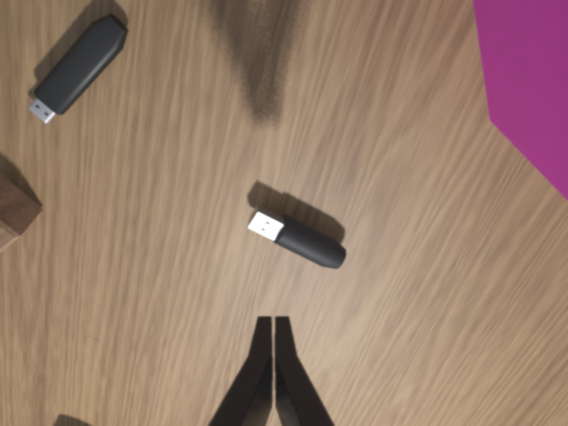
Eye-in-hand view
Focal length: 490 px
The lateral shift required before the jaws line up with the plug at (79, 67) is 0.064 meters left.
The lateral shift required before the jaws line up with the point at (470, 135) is 0.072 meters right.
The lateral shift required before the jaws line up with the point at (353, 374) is 0.039 meters right.
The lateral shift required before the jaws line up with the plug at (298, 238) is 0.009 meters right.
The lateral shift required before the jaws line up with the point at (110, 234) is 0.069 meters left.
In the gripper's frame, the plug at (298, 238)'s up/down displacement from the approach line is 0.006 meters up.
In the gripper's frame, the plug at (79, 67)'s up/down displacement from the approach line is 0.071 meters up.
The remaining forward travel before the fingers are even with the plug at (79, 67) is 0.054 meters.
